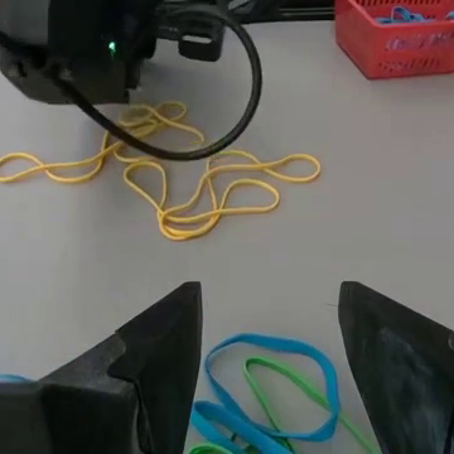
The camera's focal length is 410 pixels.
Aligning the TCP with the red basket at pixel (435, 46) requires a shift to the right.
Pointing the TCP at the red basket at pixel (435, 46) means moving it in the image up.
Ignoring sideways offset, the red basket at pixel (435, 46) is ahead of the fingertips along the approach axis by thirty-two centimetres.
